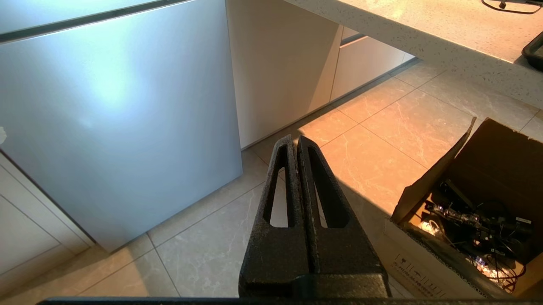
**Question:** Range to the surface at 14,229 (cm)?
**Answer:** 81.9 centimetres.

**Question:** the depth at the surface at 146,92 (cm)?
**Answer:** 74.1 centimetres.

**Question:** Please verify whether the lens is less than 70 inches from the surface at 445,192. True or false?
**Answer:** True.

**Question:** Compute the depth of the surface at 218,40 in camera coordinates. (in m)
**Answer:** 0.789 metres.

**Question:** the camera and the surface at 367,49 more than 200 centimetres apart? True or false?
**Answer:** False.

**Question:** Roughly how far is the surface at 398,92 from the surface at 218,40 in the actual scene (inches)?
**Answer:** 51.9 inches.

